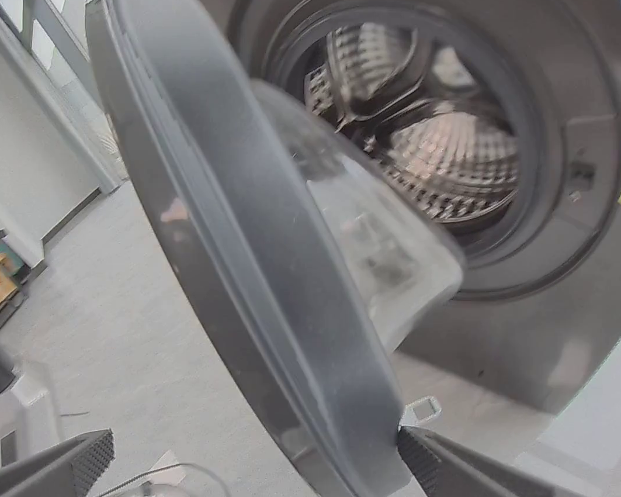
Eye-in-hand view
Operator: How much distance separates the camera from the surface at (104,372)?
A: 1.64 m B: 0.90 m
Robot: B
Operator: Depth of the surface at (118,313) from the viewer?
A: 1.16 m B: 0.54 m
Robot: A
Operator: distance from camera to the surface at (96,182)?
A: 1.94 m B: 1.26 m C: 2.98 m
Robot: C
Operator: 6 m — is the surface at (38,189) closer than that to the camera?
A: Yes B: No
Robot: A
